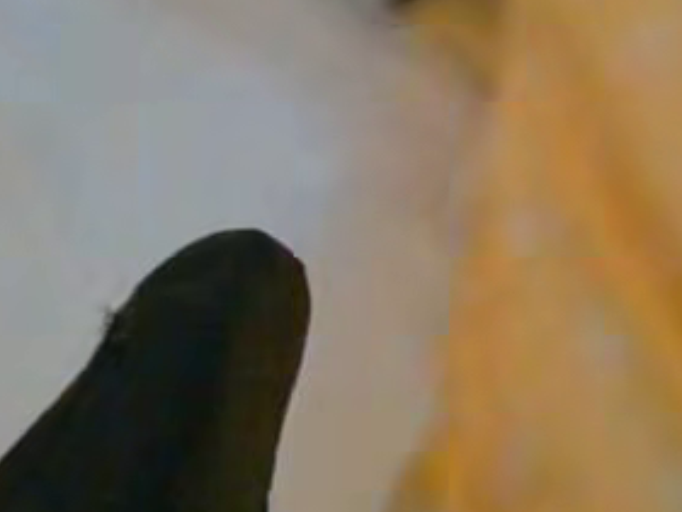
Compute the depth of pixel (362, 95) in camera coordinates. [metres] Round it.
0.28
Guess how far pixel (491, 256) is from the lens. [metres] Round it.
0.19
i need the depth for pixel (353, 42)
[metres] Round it.
0.29
Give me the range from the camera to pixel (542, 236). [metres] Round it.
0.18
Distance from pixel (542, 236) to pixel (474, 47) (metres)? Round it.
0.11
How far off is pixel (350, 107) from whoever took this picture (metres)? Round it.
0.27
Depth reading at pixel (474, 47) (metres)? Round it.
0.27
Please compute the straight-line distance between pixel (491, 256) and pixel (362, 95). [metres] Round it.
0.10
